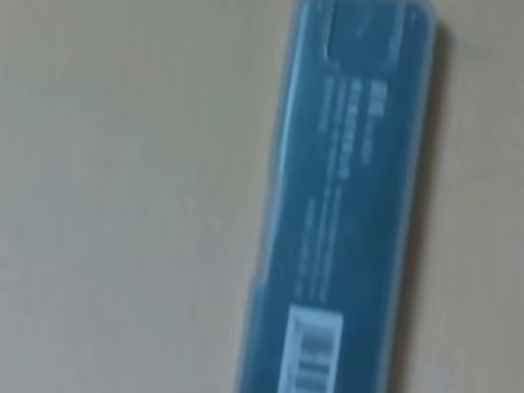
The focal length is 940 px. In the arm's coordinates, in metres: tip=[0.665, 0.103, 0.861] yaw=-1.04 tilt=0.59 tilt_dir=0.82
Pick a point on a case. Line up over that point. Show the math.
Case: pixel (335, 319)
Going straight down, the gripper lands at: (252, 329)
Gap right in the picture ≈ 0.019 m
Gap up in the picture ≈ 0.003 m
Picture right, in the arm's axes = (cos(yaw), sin(yaw)) = (cos(-1.04), sin(-1.04)) = (0.506, -0.862)
Picture up, in the arm's axes = (-sin(yaw), cos(yaw)) = (0.862, 0.506)
Move = gap right × picture right + gap up × picture up = 0.019 × (0.506, -0.862) + 0.003 × (0.862, 0.506) = (0.012, -0.015) m
Target = tip + move = (0.665, 0.103) + (0.012, -0.015) = (0.677, 0.088) m
Distance to move = √(0.012² + (-0.015)²) = 0.019 m
Lined up before the move (within 0.02 m)? 0.019 < 0.02, so yes
